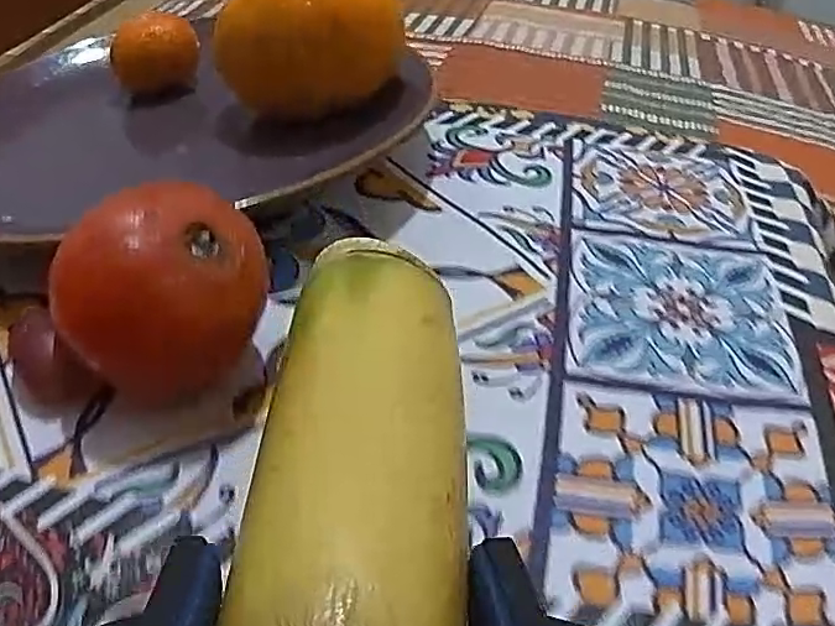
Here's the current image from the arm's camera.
(1) width of the tomato seen at (162, 274)?
Solution: I'd put it at 1.8 inches.
(2) How far into the scene is the small orange seen at (156, 50), counting from the camera?
Solution: The depth is 11.1 inches.
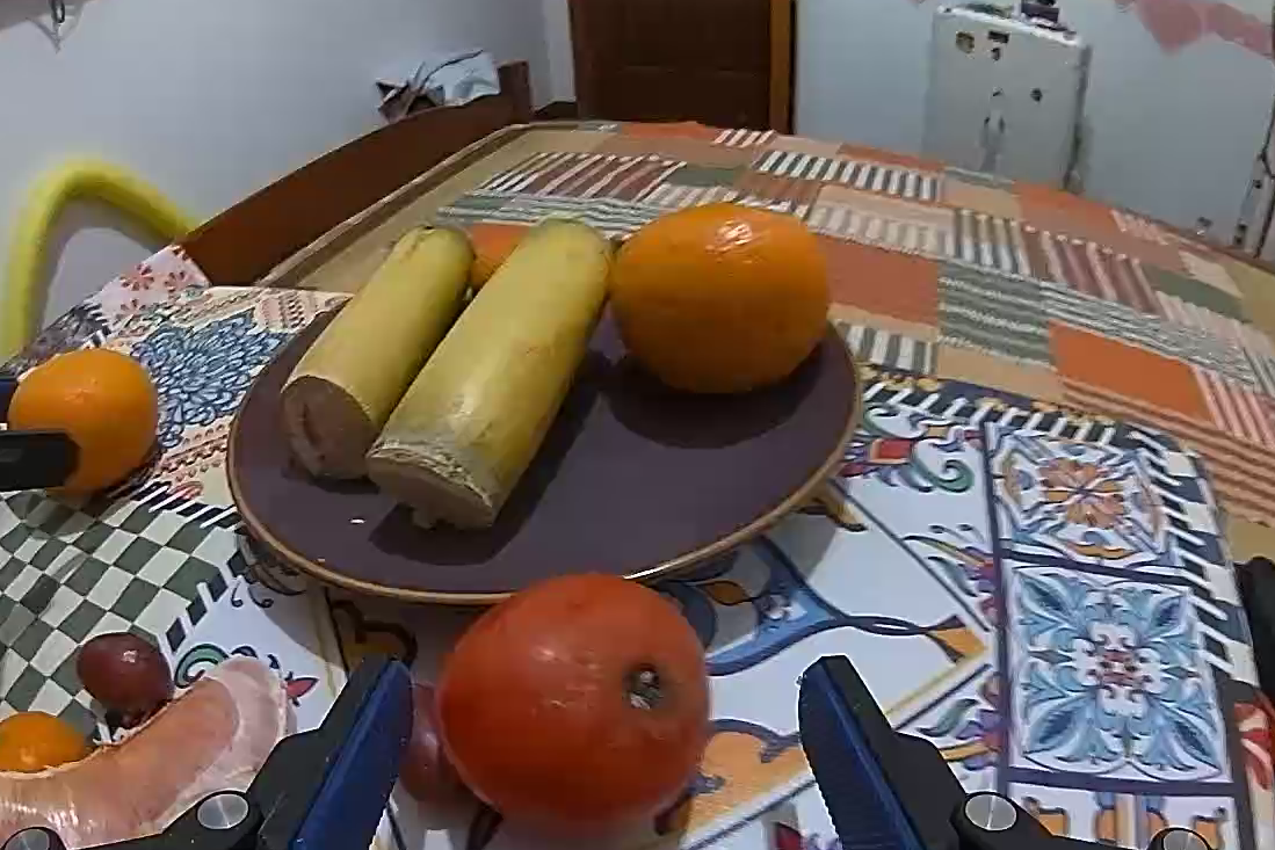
(3) width of the red-orange tomato-like fruit seen at (573, 690)?
Solution: I'd put it at 1.8 inches.
(4) How far into the scene is the plate, counting from the camera?
Solution: The depth is 7.6 inches.
